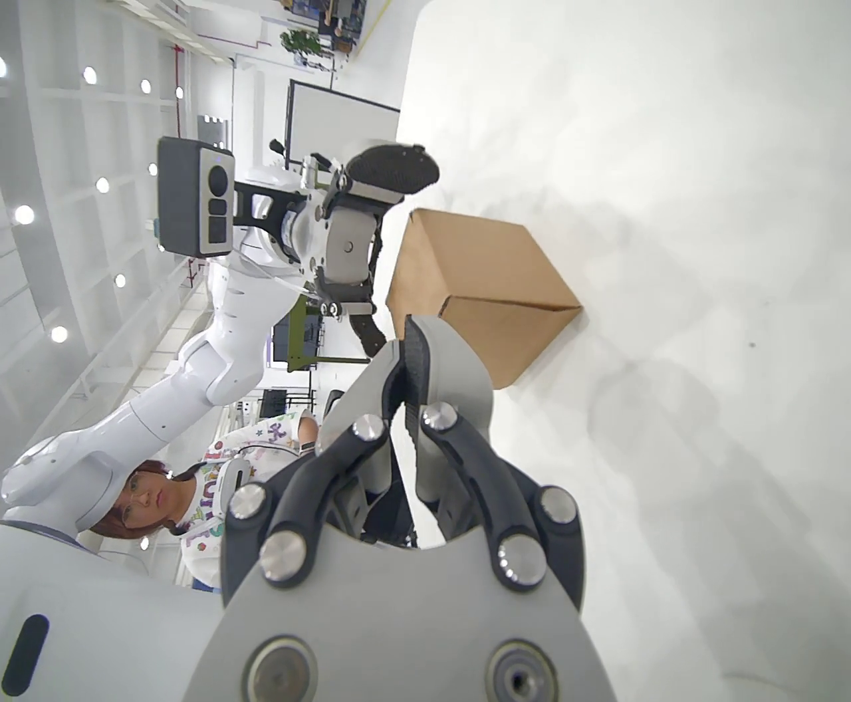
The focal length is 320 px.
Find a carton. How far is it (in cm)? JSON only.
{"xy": [475, 286], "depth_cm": 16.1}
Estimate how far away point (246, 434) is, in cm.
93.8
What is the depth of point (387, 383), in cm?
10.4
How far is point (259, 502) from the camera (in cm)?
6.6
